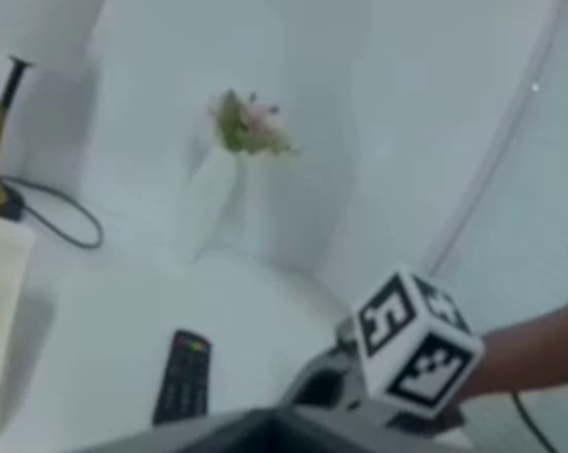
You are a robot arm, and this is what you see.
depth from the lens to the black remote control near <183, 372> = 26.3 cm.
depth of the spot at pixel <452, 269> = 61.4 cm.
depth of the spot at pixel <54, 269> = 30.9 cm.
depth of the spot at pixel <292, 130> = 67.3 cm.
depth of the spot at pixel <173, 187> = 60.9 cm.
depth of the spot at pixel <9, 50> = 24.1 cm.
